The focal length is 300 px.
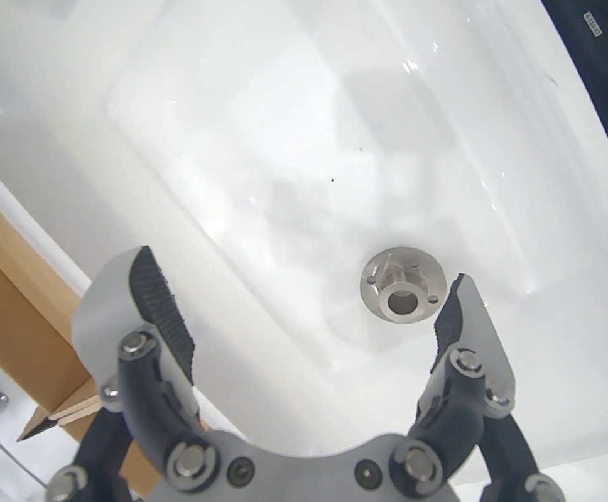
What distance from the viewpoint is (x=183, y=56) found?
0.183 metres

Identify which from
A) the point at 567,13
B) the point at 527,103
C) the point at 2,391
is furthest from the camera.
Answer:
the point at 2,391

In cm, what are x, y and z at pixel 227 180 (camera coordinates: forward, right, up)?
(20.9, -5.3, 4.8)

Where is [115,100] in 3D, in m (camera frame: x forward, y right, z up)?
(0.206, -0.131, 0.105)

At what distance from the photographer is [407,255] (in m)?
0.191

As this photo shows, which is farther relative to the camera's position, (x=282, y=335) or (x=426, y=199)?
(x=282, y=335)

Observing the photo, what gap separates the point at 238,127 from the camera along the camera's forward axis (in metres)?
0.192

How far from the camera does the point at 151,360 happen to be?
7.6cm

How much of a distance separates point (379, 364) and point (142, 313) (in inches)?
7.89

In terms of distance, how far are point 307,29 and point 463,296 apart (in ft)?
0.513

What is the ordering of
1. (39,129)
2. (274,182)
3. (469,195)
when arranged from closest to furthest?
(469,195) → (274,182) → (39,129)

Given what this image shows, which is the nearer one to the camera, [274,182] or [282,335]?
[274,182]

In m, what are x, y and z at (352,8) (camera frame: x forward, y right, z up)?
(0.153, 0.024, 0.124)

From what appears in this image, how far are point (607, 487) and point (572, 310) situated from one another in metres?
0.205

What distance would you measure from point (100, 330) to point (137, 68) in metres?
0.186

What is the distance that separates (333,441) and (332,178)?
10.06 inches

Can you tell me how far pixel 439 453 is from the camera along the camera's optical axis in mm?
61

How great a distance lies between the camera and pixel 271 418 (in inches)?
10.67

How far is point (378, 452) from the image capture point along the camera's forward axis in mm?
61

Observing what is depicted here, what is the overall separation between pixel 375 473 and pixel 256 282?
0.613 ft

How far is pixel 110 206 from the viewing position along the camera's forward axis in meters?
0.243

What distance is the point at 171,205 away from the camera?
0.748ft
